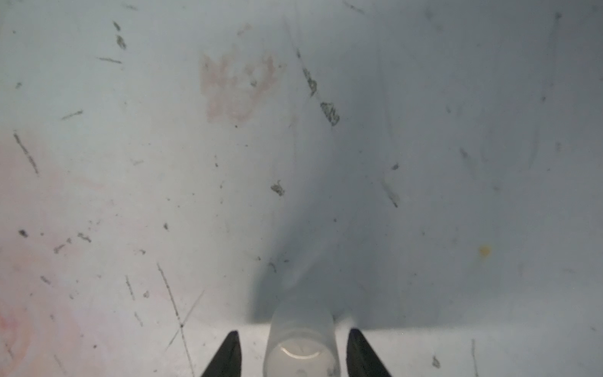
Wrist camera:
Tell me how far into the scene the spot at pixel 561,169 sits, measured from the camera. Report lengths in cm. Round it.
10 centimetres.

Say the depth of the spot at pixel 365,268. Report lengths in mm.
101 millimetres.

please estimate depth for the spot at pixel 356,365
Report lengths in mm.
79 millimetres.

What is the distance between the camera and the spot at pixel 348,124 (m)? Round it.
0.10 metres.

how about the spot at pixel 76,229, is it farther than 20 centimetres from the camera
Nope.

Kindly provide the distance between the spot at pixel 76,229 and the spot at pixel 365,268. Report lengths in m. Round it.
0.12 metres.

